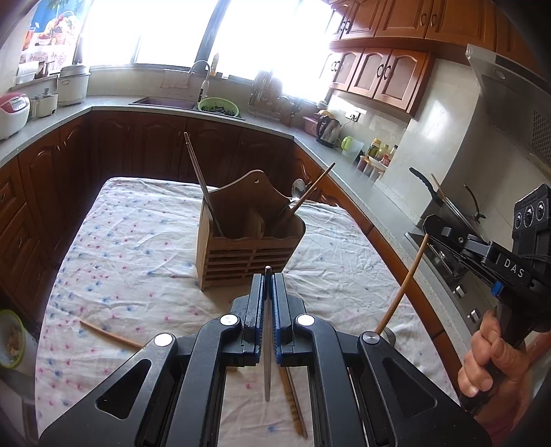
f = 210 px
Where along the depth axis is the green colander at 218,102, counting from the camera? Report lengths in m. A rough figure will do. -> roughly 1.4 m
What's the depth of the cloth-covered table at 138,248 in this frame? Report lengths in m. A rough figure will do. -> roughly 0.3 m
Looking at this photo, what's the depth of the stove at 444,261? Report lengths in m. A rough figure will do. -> roughly 0.6 m
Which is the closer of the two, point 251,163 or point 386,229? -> point 386,229
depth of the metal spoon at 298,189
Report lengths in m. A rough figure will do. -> roughly 0.3 m
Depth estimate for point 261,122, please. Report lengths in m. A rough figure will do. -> roughly 1.4 m
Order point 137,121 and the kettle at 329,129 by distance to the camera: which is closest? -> point 137,121
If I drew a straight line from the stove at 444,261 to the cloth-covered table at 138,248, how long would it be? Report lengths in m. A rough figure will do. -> roughly 0.9 m
